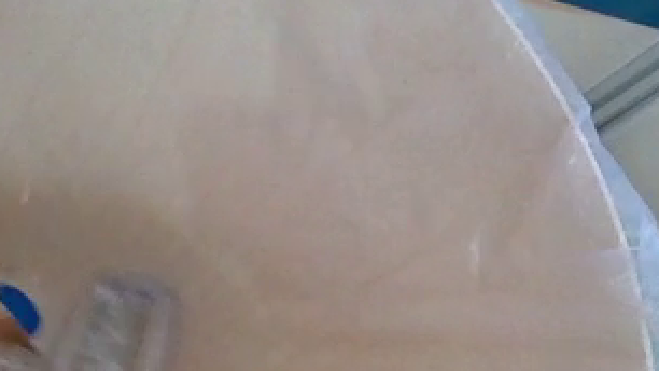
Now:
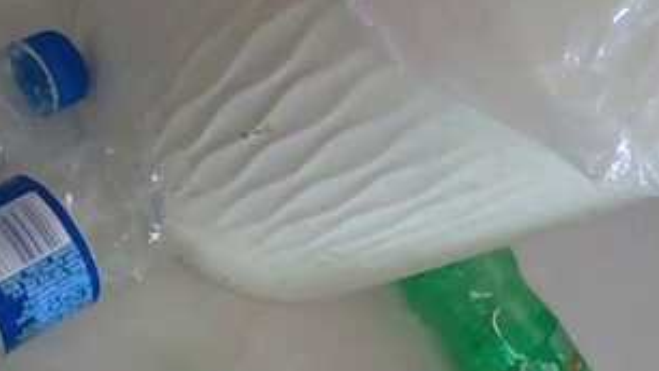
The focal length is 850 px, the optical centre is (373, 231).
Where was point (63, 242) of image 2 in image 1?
out of view
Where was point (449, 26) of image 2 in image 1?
out of view
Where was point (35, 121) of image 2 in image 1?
out of view
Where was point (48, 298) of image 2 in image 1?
out of view
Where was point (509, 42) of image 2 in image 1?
out of view
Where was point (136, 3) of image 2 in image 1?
out of view
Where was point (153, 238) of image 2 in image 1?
out of view
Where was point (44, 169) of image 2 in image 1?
out of view
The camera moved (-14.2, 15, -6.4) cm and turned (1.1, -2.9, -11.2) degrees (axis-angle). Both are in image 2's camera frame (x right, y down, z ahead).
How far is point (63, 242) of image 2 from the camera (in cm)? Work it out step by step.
Same point in image 1: out of view, so can't triangulate
Depth by eye ≈ 30.8 cm
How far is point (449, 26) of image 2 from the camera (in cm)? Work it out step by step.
Same point in image 1: out of view, so can't triangulate
Depth by eye ≈ 18.5 cm
